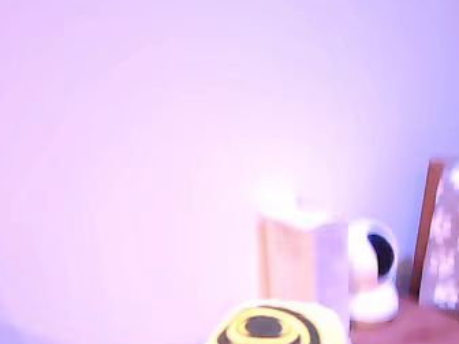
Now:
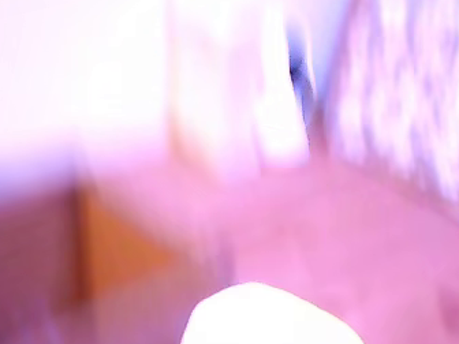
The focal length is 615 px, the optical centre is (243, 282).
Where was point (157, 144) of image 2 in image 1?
hidden
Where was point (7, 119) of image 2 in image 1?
[130, 317]
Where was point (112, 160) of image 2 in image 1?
out of view
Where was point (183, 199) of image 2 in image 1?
out of view
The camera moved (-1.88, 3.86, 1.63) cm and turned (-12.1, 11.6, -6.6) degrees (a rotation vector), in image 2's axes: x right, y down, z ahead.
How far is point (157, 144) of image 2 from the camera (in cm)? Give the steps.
Match in image 1: hidden, so can't triangulate
Depth by eye ≈ 67.5 cm
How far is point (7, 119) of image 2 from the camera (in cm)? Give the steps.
Match in image 1: (130, 317)
Lens distortion: small
With the camera's turn undone = (130, 317) rotated by (12.1, -11.6, 6.6) degrees = (-4, 162)
Parallax in y = 162 − 119 = 43 px
Pixels from centre = 162 − 282 = -120 px
Depth = (focal length × move down − pixels from centre × move ahead) ÷ parallax = (615 × 3.86 − (-120) × 1.63) ÷ 43 = (2373.9 − (-195.6)) ÷ 43 = 2569.5 ÷ 43 = 59.8 cm
